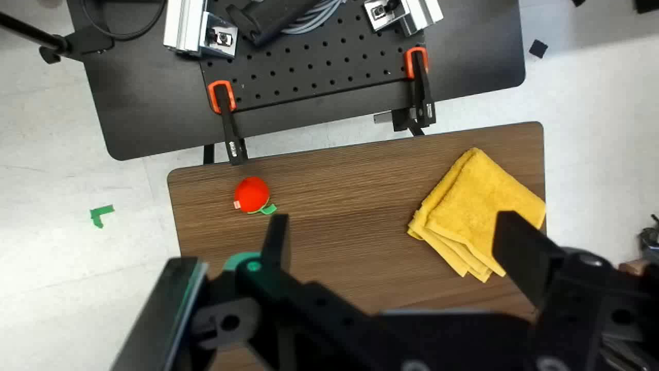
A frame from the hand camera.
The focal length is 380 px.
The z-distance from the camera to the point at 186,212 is 23.6 inches.
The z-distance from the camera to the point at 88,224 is 48.6 inches.
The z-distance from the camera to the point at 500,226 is 6.2 inches.
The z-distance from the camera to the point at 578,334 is 3.1 inches.
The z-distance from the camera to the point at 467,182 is 25.2 inches.
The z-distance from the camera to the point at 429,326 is 3.6 inches.
